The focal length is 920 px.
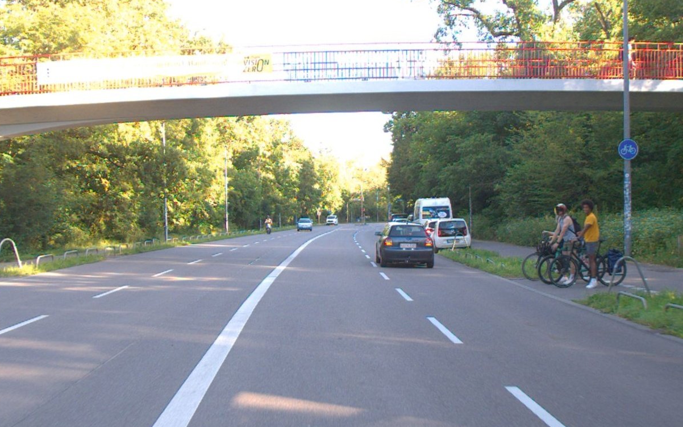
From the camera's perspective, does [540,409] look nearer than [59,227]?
Yes

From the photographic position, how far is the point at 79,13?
42.1 m

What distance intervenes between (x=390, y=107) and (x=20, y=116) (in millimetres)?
12994

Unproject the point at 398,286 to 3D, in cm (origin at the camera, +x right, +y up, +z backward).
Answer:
(131, -159, -2104)

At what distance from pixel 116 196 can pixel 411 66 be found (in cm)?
2768

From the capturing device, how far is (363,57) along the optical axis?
104 ft

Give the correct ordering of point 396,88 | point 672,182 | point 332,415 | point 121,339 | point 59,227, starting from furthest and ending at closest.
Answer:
point 672,182, point 59,227, point 396,88, point 121,339, point 332,415

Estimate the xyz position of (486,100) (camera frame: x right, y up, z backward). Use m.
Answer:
(5.20, 3.85, -32.96)

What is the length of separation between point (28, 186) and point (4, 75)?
4616 mm

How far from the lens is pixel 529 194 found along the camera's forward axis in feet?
153

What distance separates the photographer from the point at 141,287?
19324mm

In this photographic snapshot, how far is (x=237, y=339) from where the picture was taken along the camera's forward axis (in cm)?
1144

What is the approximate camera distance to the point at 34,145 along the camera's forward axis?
40241mm

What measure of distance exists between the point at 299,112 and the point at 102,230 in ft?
78.4

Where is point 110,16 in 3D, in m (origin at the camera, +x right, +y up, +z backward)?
(-12.05, 9.79, -47.69)

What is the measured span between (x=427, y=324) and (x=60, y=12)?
33.1m

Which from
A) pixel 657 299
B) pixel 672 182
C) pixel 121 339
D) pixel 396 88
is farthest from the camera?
pixel 672 182

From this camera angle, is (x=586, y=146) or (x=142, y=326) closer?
(x=142, y=326)

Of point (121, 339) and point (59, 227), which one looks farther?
point (59, 227)

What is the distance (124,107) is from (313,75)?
6.64 meters

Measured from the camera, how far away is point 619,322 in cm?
1417

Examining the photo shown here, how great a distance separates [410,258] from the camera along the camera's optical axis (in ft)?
92.3

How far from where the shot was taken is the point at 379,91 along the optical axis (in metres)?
31.8
